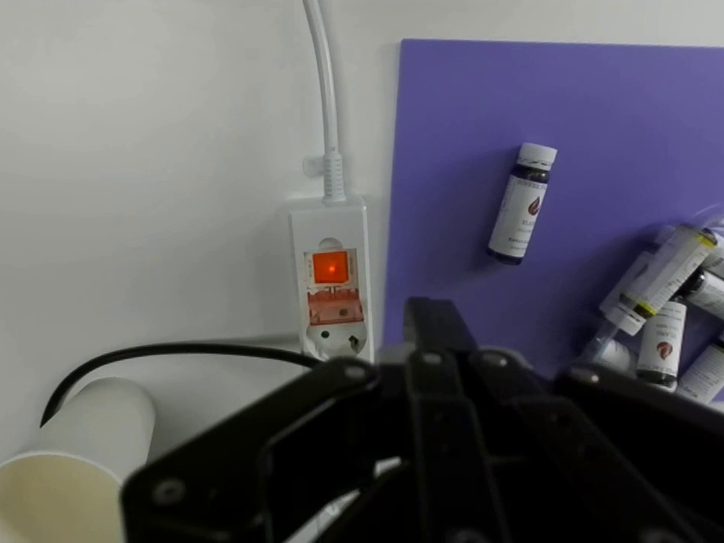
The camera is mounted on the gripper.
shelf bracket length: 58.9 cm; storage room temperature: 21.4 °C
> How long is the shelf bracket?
The shelf bracket is 58.9 cm long.
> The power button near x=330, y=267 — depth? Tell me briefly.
The distance from the camera to the power button near x=330, y=267 is 34.9 centimeters.
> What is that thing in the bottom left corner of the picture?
It is a white, hollow cylinder that looks like a cup or tube, with its open end facing the camera.
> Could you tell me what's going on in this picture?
A dark gripper reaches over a white surface with a white power strip, a pale hollow cylinder and a purple mat holding several small labelled bottles.
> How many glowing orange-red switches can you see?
There is one glowing orange-red switch.
